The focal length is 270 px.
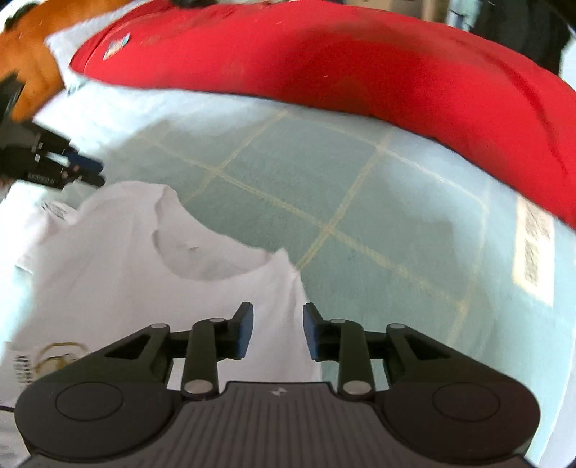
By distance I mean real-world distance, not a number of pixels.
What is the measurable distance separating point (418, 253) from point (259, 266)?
0.158 m

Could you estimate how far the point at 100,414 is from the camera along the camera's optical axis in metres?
0.039

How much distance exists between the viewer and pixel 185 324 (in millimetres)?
227

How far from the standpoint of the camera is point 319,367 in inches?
7.85

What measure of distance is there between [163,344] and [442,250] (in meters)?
0.264

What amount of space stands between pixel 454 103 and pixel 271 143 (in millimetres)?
258

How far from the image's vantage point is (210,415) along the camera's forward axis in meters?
0.047

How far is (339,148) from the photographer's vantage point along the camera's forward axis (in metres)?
0.323

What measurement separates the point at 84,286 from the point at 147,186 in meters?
0.158

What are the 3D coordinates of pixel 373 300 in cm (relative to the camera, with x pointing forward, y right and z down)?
(22.5, 8.3, 4.6)

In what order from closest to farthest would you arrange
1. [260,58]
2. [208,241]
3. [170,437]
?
[170,437], [208,241], [260,58]

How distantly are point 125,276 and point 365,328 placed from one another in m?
0.253

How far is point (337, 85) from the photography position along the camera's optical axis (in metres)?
0.328

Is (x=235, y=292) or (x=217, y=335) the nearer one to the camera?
(x=217, y=335)

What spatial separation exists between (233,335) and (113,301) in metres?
0.223

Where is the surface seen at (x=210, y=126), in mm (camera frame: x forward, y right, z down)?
(385, -112, -194)

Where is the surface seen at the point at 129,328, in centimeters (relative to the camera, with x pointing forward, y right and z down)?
(22.9, -15.2, 8.0)

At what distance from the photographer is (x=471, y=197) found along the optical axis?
0.269 meters

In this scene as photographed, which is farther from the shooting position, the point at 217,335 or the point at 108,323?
the point at 108,323

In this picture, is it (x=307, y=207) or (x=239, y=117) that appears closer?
(x=307, y=207)

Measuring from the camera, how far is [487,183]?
10.90 inches

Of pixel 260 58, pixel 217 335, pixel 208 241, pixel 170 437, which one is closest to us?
pixel 170 437

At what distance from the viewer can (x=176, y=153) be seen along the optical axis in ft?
1.185
